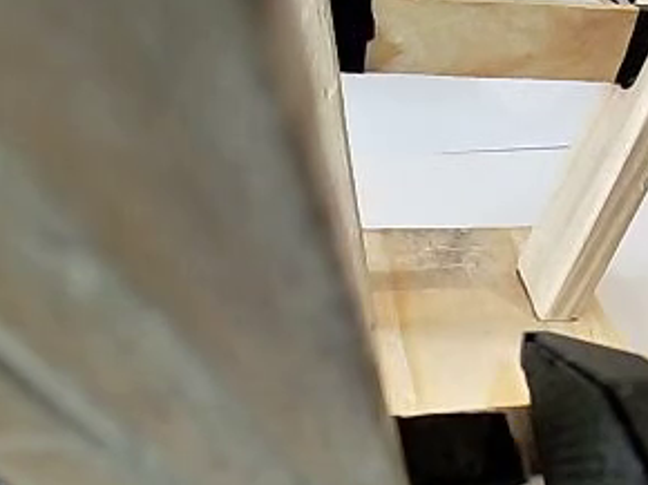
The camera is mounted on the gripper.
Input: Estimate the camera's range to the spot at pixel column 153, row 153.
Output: 4.4 cm
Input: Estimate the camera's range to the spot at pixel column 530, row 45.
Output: 23.1 cm
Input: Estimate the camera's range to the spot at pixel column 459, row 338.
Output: 30.4 cm
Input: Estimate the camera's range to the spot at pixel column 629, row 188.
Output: 25.6 cm
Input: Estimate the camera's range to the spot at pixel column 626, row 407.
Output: 6.6 cm
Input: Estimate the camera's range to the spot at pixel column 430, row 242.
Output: 36.1 cm
